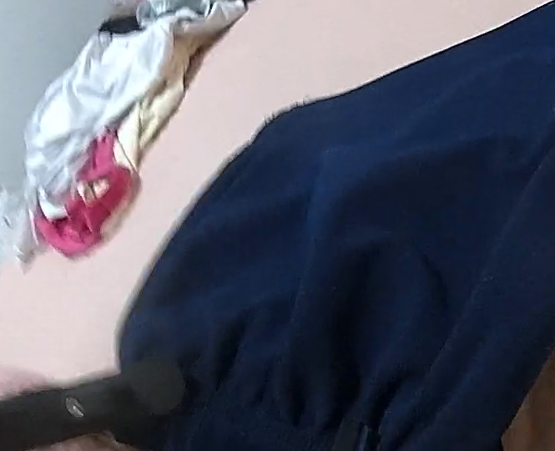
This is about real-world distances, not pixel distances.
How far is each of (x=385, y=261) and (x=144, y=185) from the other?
1.279ft

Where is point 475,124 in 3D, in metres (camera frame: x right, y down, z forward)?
(0.070, -0.038, 0.176)

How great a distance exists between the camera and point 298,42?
0.442 meters

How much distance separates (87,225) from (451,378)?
46.0 cm

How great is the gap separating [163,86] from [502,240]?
520mm

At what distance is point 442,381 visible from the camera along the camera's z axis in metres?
0.114

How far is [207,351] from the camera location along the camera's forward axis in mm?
168

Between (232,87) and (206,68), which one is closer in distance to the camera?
(232,87)

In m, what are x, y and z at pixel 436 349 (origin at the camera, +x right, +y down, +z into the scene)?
(0.041, 0.032, 0.127)

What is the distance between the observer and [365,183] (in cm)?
17.1

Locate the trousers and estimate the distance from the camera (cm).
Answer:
(447, 189), 16.0 cm

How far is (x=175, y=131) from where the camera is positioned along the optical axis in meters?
0.530

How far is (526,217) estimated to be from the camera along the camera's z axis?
0.431ft

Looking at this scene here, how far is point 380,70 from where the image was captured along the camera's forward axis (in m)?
0.318

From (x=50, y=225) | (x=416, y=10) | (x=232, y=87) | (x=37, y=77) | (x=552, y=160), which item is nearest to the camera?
(x=552, y=160)

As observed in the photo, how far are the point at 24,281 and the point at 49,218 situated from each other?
0.168 m

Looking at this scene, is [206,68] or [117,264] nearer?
[117,264]

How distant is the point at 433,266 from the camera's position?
0.146m
